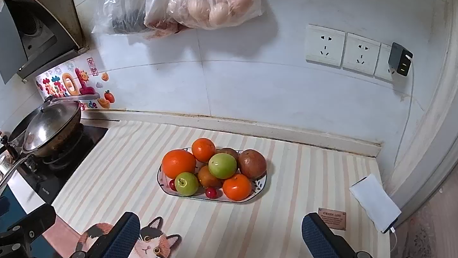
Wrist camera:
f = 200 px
Prompt: Hey, how wide's the green fruit at pixel (x=222, y=164)? Answer in cm. Roughly is fine.
Response: 6 centimetres

Prompt: Who's farther from the camera here, the green fruit at pixel (x=222, y=164) or the fruit plate?
Response: The fruit plate

Prompt: If you measured straight from the fruit plate at pixel (x=163, y=180) to the green fruit at pixel (x=222, y=164) with a ruler, what would you get? Answer in cm. Roughly is fine.
Response: 18 centimetres

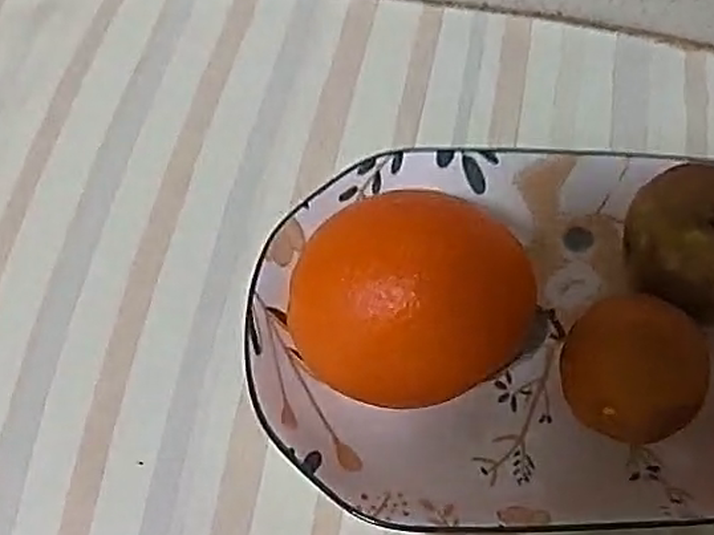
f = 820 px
Prompt: Hey, how wide's the dark brown-orange round fruit at pixel (x=633, y=365)? Answer in cm. Roughly is fine.
Response: 5 centimetres

Prompt: If you measured straight from the dark brown-orange round fruit at pixel (x=633, y=365) to the patterned plate at pixel (x=500, y=456) with a ruler, what would you get? Answer in cm. Roughly is fine.
Response: 7 centimetres

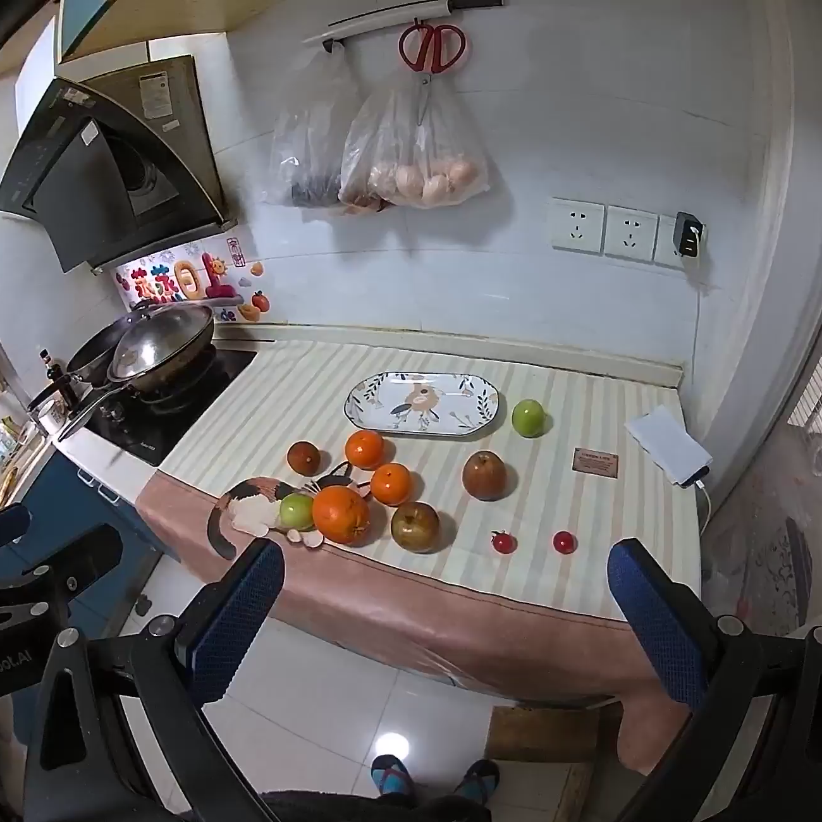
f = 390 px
Prompt: If you measured straight from the patterned plate at pixel (x=393, y=401) to the green fruit at pixel (x=527, y=415) with a ruler, what would you get? Answer in cm. Roughly is fine.
Response: 26 centimetres

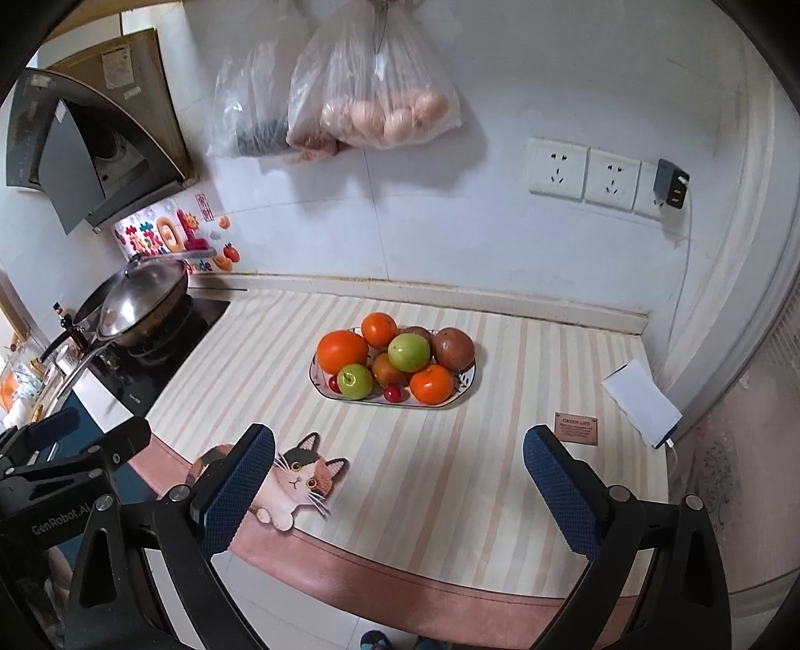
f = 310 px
Prompt: If you measured straight from the fruit plate at pixel (x=318, y=375) to the green fruit at pixel (x=409, y=350) with a ruler, what would you get? Answer in cm. Roughly is fine.
Response: 18 centimetres

